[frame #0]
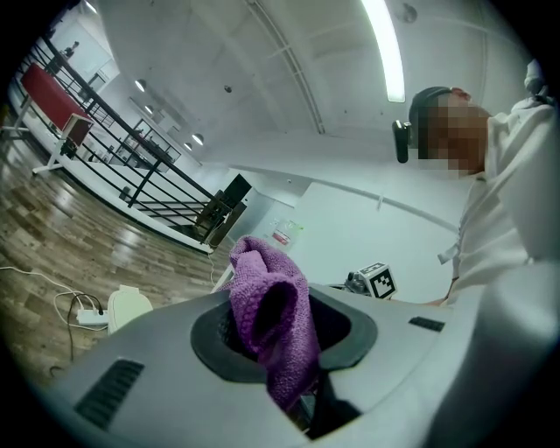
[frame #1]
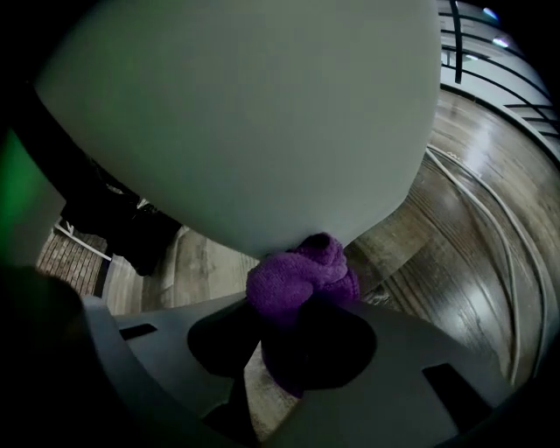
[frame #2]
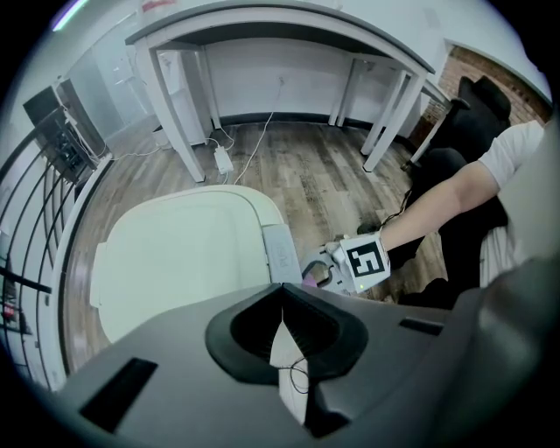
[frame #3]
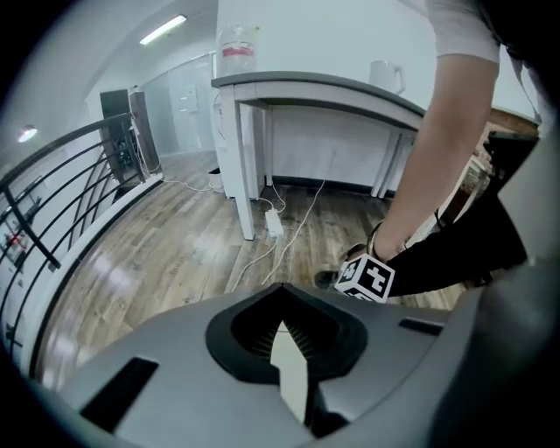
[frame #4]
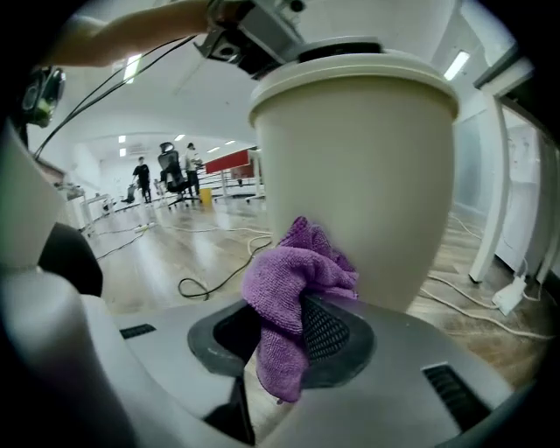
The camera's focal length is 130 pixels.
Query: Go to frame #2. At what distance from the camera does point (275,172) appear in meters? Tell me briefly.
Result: About 0.73 meters from the camera.
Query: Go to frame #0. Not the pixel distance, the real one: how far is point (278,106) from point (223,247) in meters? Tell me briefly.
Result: Somewhere around 3.80 meters.
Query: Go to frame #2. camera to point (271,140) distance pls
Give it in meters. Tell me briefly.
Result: 0.90 meters.
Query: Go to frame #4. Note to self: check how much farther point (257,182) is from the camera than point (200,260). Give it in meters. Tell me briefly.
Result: Around 1.58 meters deeper.
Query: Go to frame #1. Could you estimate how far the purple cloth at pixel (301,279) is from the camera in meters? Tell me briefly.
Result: Depth: 0.08 meters.
